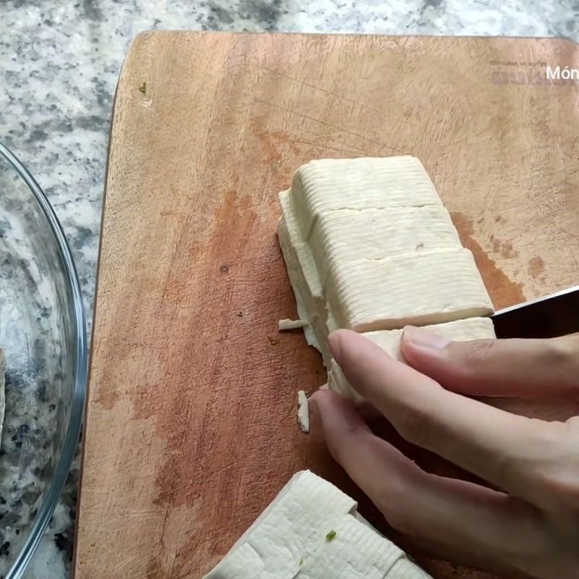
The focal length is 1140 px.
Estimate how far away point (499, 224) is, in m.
0.38
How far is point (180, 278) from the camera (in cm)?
36.0
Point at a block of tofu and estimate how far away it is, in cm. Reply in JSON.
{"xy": [373, 250], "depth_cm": 34.2}
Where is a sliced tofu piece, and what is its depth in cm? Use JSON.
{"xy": [407, 291], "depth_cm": 33.5}
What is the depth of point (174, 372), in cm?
34.7
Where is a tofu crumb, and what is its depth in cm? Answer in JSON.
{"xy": [303, 412], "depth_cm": 34.5}
